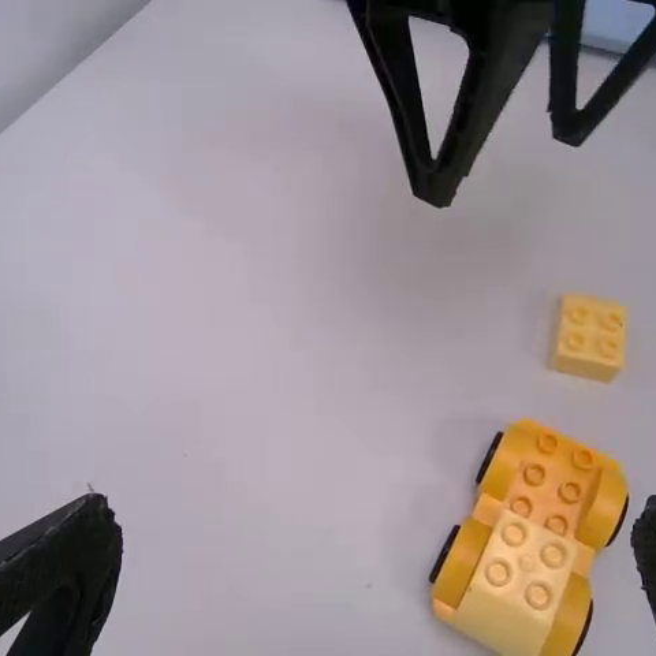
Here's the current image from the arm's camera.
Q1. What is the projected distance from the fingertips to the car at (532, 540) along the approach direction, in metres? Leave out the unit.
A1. 0.079

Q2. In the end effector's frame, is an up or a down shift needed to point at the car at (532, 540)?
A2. down

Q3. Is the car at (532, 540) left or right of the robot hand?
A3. right

